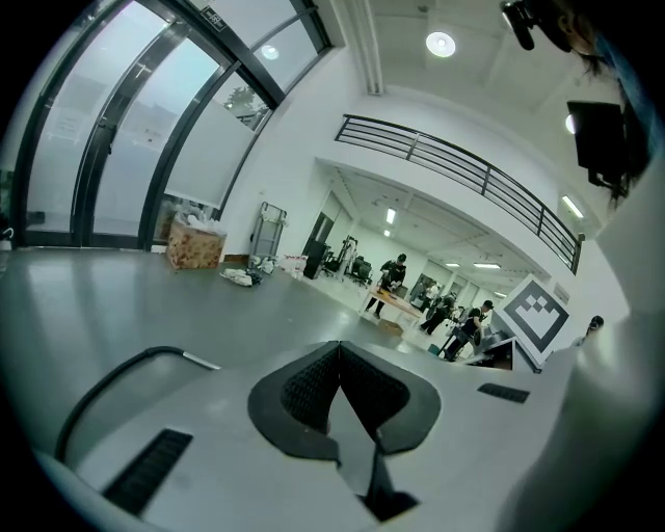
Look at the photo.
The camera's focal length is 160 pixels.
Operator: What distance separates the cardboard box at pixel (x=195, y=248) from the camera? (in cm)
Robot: about 143.8 centimetres
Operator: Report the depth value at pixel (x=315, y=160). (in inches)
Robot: about 114.9 inches
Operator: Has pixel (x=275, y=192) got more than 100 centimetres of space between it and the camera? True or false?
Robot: true
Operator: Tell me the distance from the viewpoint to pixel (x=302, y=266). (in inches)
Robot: about 170.3 inches
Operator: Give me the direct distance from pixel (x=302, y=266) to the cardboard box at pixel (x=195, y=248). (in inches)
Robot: about 116.8 inches
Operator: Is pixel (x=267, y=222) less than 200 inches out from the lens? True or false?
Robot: true
